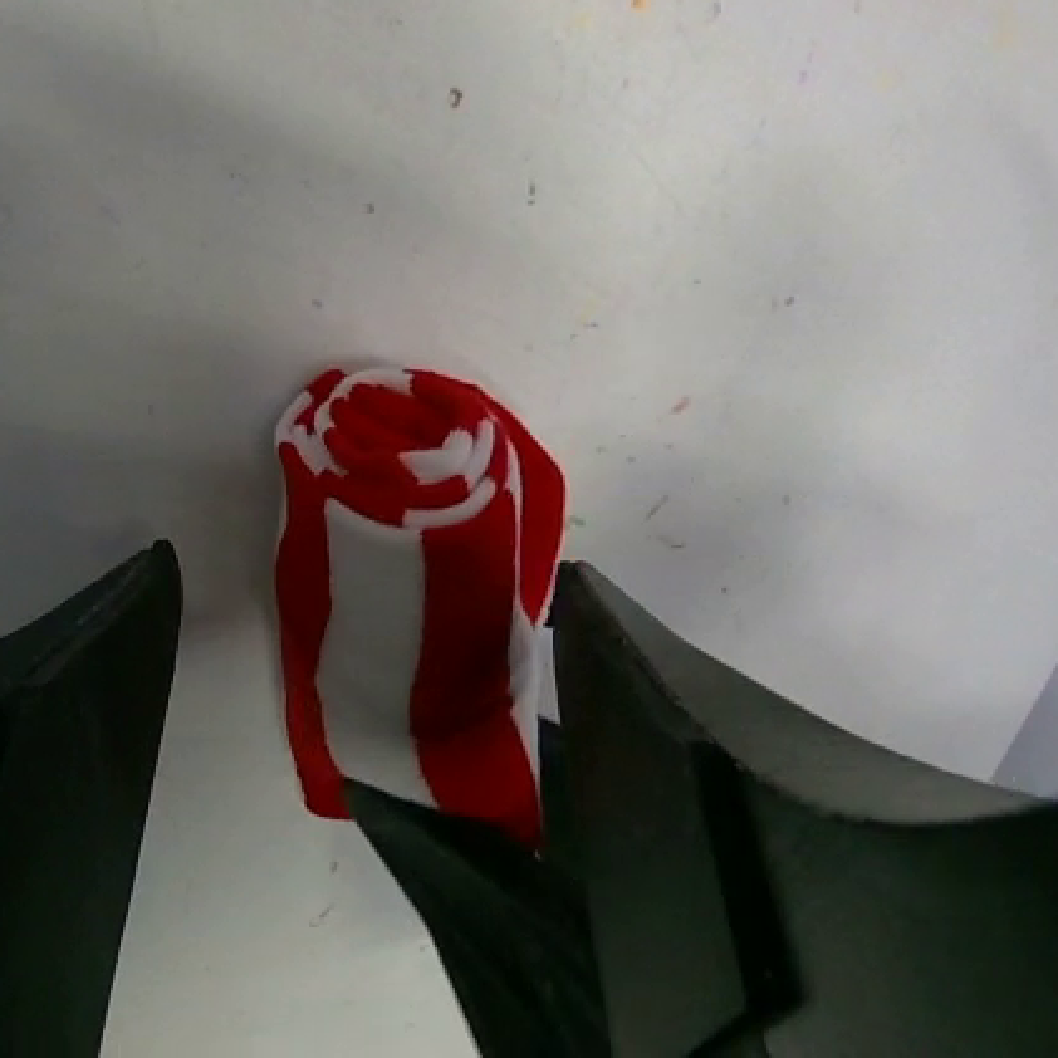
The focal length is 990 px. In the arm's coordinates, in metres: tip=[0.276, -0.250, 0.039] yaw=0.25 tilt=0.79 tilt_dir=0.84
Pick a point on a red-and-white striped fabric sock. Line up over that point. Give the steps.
Red-and-white striped fabric sock: at (423, 523)
Going straight down, the gripper lands at: (367, 578)
Offset right in the picture ≈ 0.006 m
Offset up in the picture ≈ 0.010 m
Picture right, in the arm's axes = (cos(yaw), sin(yaw)) = (cos(0.25), sin(0.25)) = (0.969, 0.247)
Picture up, in the arm's axes = (-sin(yaw), cos(yaw)) = (-0.247, 0.969)
Move = offset right × picture right + offset up × picture up = 0.006 × (0.969, 0.247) + 0.010 × (-0.247, 0.969) = (0.003, 0.011) m
New position = tip + move = (0.276, -0.250) + (0.003, 0.011) = (0.279, -0.239) m
Length of the move = √(0.003² + 0.011²) = 0.011 m
Lined up before moving (within 0.02 m)? 0.011 < 0.02, so yes
